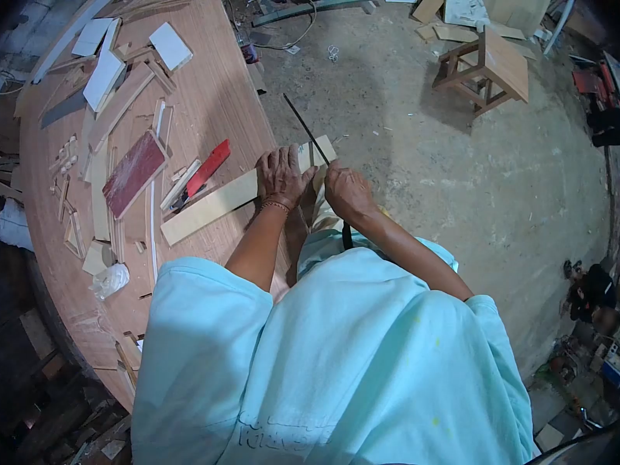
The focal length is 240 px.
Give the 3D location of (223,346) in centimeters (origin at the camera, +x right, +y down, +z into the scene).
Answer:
(-6.8, 9.0, 16.4)

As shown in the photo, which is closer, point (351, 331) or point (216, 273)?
point (351, 331)

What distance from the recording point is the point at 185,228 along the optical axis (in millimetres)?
466

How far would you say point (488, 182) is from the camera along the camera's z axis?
1.191 meters

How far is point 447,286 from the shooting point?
0.923 ft

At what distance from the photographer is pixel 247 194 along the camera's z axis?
449 millimetres

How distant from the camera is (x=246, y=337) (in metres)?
0.186

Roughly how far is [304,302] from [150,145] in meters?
0.467

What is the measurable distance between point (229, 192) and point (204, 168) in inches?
2.95

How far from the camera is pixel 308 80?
107.6 cm

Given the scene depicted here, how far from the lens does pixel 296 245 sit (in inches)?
19.14

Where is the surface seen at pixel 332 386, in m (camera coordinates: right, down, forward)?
(0.015, 0.101, 0.133)

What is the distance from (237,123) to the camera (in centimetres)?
43.5

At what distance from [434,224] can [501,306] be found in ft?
3.584

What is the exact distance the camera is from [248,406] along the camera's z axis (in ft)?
0.408

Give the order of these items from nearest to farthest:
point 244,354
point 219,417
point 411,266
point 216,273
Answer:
1. point 219,417
2. point 244,354
3. point 216,273
4. point 411,266

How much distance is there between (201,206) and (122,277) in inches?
12.34

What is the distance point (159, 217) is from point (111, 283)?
0.222 m

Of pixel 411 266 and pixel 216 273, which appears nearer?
pixel 216 273

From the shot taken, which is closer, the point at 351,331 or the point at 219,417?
the point at 219,417

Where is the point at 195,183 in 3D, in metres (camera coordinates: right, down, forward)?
(-0.231, -0.100, 0.435)

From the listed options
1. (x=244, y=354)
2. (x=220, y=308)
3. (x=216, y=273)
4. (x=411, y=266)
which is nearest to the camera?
(x=244, y=354)

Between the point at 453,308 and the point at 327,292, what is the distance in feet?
0.477
